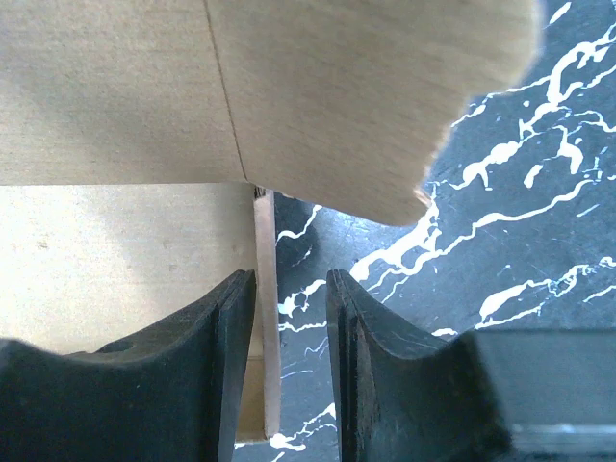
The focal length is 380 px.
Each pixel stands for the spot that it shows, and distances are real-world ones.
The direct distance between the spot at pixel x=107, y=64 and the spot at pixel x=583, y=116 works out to 7.7 inches.
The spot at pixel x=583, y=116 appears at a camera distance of 6.8 inches.
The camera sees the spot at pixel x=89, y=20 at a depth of 2.4 inches.
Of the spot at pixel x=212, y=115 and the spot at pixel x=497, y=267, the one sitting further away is the spot at pixel x=497, y=267.
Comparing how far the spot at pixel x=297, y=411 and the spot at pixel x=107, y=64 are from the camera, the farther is the spot at pixel x=297, y=411.
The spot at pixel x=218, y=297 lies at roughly 4.2 inches from the camera.
